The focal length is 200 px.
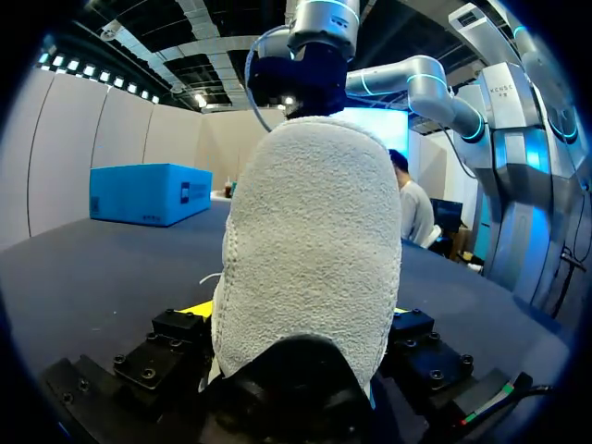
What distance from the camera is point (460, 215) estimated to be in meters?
1.77

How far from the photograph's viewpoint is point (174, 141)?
6.835 ft

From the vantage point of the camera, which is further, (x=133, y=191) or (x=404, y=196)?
(x=404, y=196)

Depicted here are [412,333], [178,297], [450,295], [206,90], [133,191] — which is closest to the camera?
[412,333]

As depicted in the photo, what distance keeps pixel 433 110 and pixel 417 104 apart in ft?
0.16

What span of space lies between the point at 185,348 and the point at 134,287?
151 millimetres

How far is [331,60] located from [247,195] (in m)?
0.22

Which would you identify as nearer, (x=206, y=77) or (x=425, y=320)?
(x=425, y=320)

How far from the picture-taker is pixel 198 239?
0.33 metres

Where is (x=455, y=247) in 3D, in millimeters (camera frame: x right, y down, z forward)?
(2084, 268, 1886)

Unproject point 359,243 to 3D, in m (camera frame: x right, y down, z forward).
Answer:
(0.020, 0.005, 0.057)

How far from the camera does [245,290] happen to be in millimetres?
55

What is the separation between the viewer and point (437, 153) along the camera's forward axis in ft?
7.32

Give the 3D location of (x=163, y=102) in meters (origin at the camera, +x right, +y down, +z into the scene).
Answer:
(-3.985, -3.788, 4.038)

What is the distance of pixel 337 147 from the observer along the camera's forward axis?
59 millimetres

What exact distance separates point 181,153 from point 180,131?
30.6 centimetres

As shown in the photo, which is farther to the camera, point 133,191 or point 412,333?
point 133,191

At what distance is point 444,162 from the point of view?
2319 mm

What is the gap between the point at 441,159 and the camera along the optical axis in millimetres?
2289

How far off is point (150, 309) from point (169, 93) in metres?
6.69

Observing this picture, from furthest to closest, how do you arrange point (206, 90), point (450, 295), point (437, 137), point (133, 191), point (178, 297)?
point (206, 90) > point (437, 137) > point (133, 191) > point (450, 295) > point (178, 297)

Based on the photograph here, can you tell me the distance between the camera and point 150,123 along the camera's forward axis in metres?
1.69

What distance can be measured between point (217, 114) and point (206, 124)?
0.22 meters
